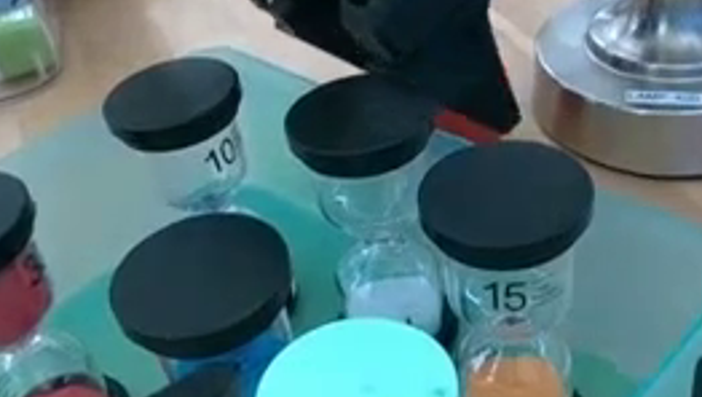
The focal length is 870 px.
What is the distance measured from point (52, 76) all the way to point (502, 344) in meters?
0.385

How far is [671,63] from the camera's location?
378 millimetres

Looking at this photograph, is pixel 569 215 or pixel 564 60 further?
pixel 564 60

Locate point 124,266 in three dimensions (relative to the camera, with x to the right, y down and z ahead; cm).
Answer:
(-5.8, 1.8, 22.9)

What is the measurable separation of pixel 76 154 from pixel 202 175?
0.296 ft

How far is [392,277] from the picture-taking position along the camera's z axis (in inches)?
11.87

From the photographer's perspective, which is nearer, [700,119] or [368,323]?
[368,323]

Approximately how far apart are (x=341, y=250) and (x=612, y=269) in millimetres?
128

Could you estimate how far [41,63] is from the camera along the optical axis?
53.5 centimetres

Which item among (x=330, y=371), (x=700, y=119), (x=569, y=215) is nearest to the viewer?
(x=330, y=371)

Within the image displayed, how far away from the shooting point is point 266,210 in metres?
0.406

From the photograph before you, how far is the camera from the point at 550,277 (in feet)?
0.739

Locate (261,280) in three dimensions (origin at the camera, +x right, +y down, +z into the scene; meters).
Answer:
(-0.022, 0.020, 0.217)

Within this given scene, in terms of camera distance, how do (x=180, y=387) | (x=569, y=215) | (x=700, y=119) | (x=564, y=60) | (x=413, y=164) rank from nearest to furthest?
(x=180, y=387)
(x=569, y=215)
(x=413, y=164)
(x=700, y=119)
(x=564, y=60)

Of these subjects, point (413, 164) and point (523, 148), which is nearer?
point (523, 148)

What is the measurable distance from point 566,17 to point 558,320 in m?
0.237

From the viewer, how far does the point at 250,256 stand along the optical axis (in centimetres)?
22.4

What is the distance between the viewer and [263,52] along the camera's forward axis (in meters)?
0.530

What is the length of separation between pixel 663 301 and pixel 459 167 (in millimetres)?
88

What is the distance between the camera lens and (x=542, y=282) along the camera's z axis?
224mm

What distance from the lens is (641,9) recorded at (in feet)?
1.277

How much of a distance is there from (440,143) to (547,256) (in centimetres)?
7.9

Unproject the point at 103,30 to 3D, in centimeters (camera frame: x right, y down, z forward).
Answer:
(-16.1, -10.8, 58.5)
